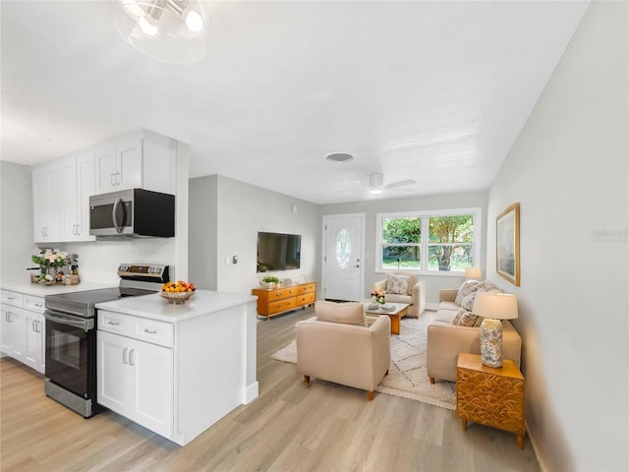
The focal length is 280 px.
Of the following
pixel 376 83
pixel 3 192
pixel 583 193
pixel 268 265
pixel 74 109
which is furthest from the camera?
pixel 268 265

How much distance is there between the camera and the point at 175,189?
293cm

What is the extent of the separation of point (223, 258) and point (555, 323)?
13.5 ft

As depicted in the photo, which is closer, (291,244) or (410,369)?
(410,369)

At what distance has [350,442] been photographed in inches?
80.8

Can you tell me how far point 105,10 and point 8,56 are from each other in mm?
867

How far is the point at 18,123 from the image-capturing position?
256cm

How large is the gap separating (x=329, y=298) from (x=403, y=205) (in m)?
2.94

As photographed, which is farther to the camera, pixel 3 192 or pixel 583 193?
pixel 3 192

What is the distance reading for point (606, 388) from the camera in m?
1.12

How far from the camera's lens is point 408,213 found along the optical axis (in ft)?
21.0

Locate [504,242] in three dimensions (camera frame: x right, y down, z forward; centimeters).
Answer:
(223, 7, 331)

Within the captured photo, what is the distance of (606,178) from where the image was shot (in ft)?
3.79

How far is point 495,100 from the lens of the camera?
7.01 ft

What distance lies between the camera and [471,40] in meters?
1.51

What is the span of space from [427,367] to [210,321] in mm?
2215

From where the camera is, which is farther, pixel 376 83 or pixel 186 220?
pixel 186 220

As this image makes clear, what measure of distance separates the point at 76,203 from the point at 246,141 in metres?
2.15

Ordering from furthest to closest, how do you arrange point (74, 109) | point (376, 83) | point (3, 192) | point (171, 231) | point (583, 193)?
1. point (3, 192)
2. point (171, 231)
3. point (74, 109)
4. point (376, 83)
5. point (583, 193)

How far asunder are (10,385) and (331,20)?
427 cm

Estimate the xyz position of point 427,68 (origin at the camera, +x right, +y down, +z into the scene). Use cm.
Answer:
(70, -104, 175)

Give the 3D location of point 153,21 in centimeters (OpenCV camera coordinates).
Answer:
(-70, -93, 123)

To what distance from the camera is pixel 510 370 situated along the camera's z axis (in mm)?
2111
